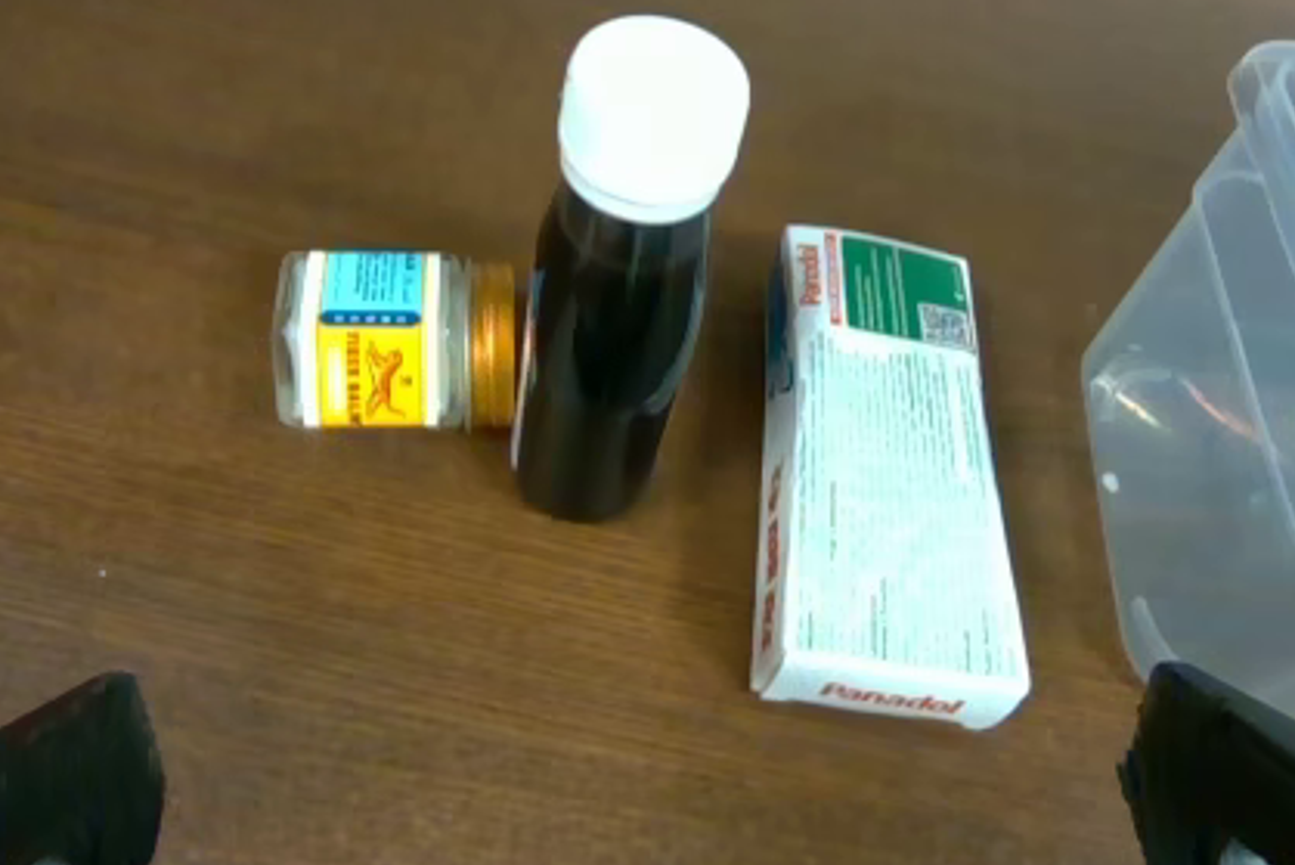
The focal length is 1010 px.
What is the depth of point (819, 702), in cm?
21.9
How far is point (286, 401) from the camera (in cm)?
21.9
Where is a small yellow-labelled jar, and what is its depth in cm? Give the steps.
Pixel: (391, 317)
Opposite edges: (393, 252), (393, 426)
Apparent size = 426 - 252 = 174 px
Actual size ≈ 3.8 cm
Distance from the camera = focal length * actual size / apparent size = 1010 * 3.8 / 174 = 22.1 cm
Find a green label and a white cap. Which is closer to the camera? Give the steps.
Green label: at (909, 302), depth ≈ 25.6 cm
White cap: at (655, 97), depth ≈ 16.0 cm
Comparison: 16.0 < 25.6
Closer: white cap
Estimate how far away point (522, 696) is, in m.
0.209
